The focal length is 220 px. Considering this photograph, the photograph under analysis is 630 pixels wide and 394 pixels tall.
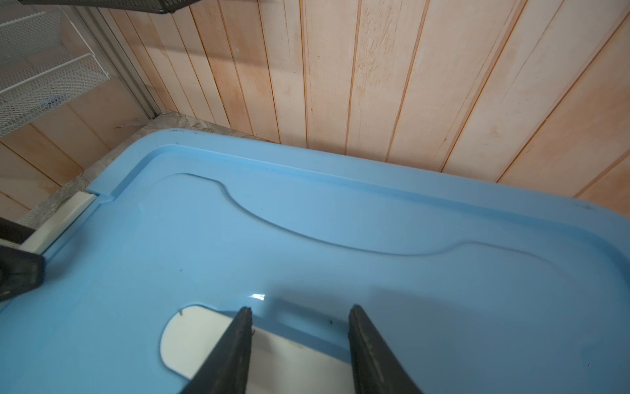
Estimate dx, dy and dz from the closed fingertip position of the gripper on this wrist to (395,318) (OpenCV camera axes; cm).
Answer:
(4.3, 0.0, 0.1)

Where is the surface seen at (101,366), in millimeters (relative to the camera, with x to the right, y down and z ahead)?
(-91, 75, 101)

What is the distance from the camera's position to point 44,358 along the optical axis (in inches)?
4.14

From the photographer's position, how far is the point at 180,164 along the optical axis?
0.558 feet

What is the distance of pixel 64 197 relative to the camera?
17.37 inches

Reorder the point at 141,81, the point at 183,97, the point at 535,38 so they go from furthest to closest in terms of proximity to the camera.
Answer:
the point at 141,81, the point at 183,97, the point at 535,38

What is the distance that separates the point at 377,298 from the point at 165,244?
0.122m

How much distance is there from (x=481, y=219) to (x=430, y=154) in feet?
0.731

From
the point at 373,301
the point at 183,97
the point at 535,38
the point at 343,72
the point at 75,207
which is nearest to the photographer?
the point at 373,301

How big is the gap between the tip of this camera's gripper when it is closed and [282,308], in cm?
1.5

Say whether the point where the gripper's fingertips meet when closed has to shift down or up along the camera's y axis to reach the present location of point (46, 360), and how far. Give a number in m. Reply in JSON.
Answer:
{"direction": "down", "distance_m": 0.024}

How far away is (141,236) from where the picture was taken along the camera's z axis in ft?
0.454

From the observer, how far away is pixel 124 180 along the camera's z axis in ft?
0.538

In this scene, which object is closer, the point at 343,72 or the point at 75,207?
the point at 75,207

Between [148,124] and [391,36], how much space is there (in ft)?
1.922

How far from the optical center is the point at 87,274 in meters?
0.127

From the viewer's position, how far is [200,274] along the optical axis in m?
0.121

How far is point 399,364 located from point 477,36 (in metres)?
0.279

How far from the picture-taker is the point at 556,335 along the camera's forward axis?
0.288 feet

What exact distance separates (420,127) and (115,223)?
336 millimetres

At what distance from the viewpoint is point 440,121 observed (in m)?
0.276

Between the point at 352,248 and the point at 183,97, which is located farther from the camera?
the point at 183,97

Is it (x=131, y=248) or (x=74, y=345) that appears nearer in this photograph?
(x=74, y=345)

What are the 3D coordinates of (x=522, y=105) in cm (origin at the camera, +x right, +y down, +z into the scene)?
(23.2, -8.5, 22.8)

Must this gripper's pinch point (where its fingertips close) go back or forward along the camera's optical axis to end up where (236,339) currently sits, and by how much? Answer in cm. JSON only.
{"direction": "back", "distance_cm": 2.7}

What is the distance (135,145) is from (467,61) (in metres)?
0.326

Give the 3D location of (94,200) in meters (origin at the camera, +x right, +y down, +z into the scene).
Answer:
(-0.149, 0.005, 0.160)
